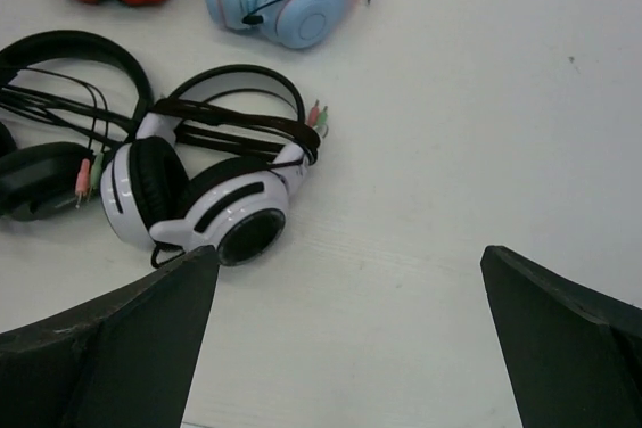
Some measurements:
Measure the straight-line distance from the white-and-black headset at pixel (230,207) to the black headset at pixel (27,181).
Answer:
6.8 inches
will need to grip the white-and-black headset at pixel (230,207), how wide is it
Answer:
7.7 inches
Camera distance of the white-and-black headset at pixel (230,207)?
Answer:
13.4 inches
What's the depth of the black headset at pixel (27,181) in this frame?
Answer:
14.1 inches
